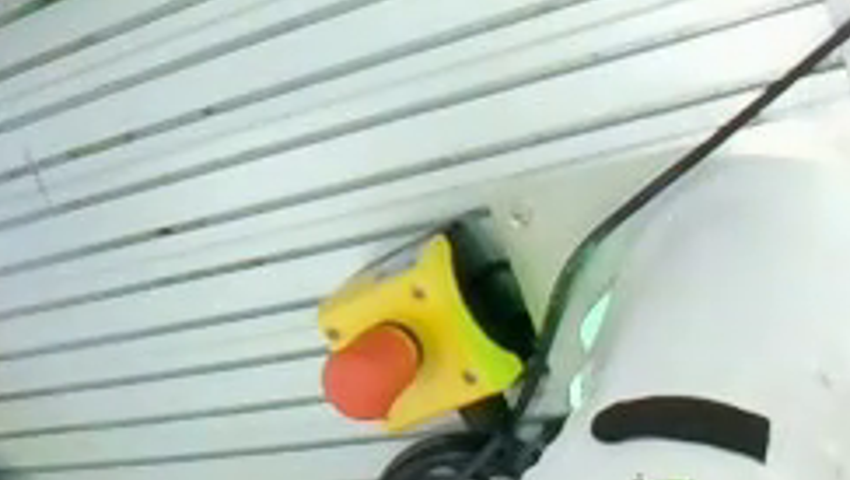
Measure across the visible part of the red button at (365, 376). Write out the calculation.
True size ≈ 4.7 cm
Endpoints: (341, 407), (402, 330)
Size in the image = √((402 - 341)² + (407 - 330)²) = 98 px
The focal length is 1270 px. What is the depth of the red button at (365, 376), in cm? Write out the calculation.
Distance = focal length · true size / size in the image = 1270 · 4.7 / 98 = 60.9 cm
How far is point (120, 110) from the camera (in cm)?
72.1
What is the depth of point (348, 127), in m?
0.649
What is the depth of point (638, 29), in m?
0.551
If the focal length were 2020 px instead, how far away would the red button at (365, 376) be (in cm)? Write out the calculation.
Distance = focal length · true size / size in the image = 2020 · 4.7 / 98 = 96.9 cm
